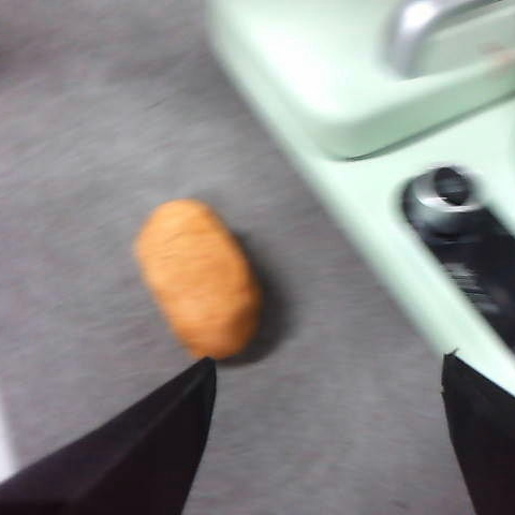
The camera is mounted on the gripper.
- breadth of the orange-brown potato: 5.2 cm
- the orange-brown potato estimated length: 9.4 cm
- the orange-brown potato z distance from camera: 24.9 cm
